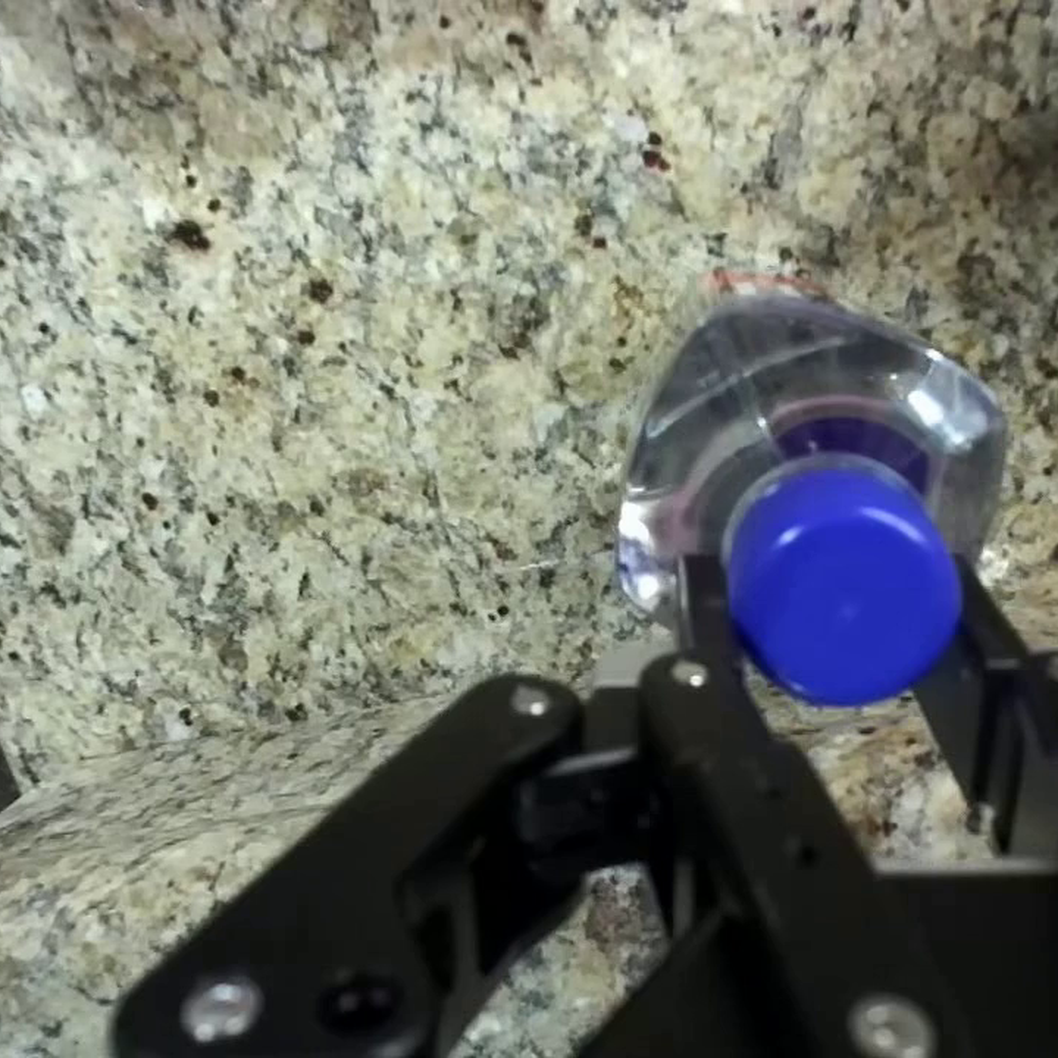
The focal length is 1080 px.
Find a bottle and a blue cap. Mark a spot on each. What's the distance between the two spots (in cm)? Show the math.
Bottle: at (819, 443), depth ≈ 16.5 cm
Blue cap: at (844, 578), depth ≈ 13.8 cm
Gap in the image plane ≈ 2.0 cm
Depth gap = 16.5 - 13.8 = 2.7 cm
Straight-line distance = √(gap in the image plane² + depth gap²) = √(2.0² + 2.7²) = 3.4 cm
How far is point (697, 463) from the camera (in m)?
0.177
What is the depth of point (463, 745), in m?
0.111
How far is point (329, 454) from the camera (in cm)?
33.5
